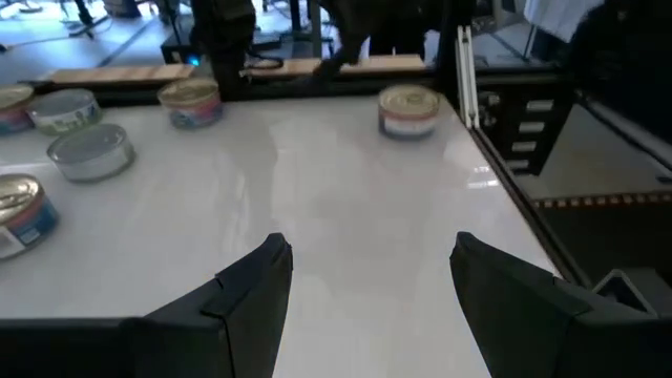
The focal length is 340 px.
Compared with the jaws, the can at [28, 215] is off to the left.
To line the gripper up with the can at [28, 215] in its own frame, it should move 12 inches left and 3 inches down.
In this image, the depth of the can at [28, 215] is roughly 13 inches.
